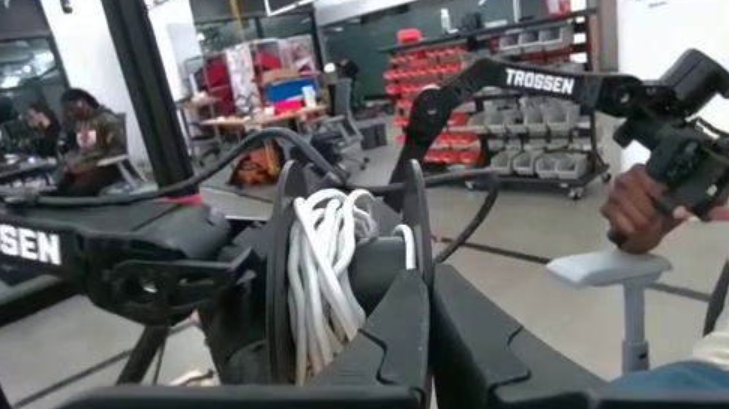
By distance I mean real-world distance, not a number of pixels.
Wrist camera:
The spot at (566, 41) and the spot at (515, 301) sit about 1.89 meters from each other.
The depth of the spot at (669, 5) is 2.31 meters.
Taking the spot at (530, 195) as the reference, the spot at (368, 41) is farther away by 2.08 meters.
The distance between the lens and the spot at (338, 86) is 5.36 meters.
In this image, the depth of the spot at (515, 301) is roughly 2.17 meters.
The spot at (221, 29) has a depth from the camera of 5.63 meters.
